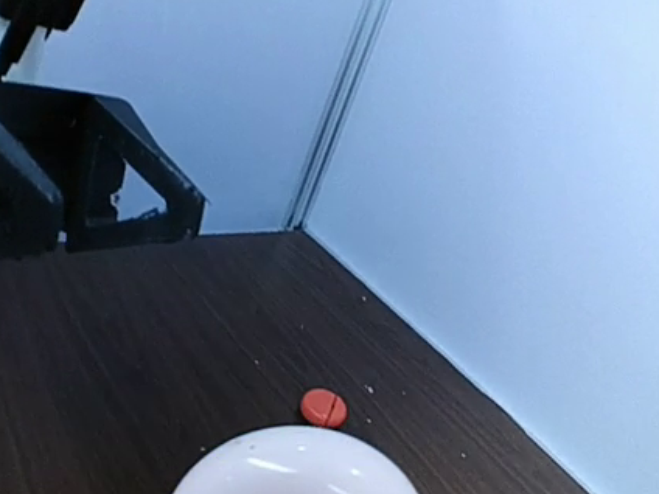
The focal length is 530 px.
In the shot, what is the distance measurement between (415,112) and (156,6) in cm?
42.3

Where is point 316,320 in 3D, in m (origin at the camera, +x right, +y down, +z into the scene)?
(-0.018, 0.100, 0.708)

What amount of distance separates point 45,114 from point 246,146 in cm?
67.9

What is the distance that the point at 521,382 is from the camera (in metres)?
0.688

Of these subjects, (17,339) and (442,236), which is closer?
(17,339)

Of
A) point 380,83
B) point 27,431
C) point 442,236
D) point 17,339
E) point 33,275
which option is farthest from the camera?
point 380,83

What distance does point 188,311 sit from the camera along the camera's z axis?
0.620 m

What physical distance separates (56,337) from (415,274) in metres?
0.534

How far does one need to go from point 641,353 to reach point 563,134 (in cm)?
29.7

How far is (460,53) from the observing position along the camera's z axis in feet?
2.457

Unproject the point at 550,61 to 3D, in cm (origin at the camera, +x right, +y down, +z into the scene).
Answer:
(30.4, -25.2, 64.7)

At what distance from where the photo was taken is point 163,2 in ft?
2.043

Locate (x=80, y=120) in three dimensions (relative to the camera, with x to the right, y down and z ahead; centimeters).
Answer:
(-10.1, -5.3, 19.5)

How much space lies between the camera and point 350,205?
35.95 inches

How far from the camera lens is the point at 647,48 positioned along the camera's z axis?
1.807ft

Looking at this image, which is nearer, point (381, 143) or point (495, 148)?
point (495, 148)

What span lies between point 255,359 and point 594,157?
0.491 meters

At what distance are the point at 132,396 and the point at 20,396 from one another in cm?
11.0

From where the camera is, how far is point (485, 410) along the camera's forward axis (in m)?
0.666

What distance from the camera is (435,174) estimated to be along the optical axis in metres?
0.790

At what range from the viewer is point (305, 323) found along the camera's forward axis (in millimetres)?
693

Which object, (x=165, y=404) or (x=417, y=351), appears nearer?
(x=165, y=404)

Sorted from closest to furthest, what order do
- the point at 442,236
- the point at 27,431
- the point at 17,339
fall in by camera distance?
the point at 27,431, the point at 17,339, the point at 442,236
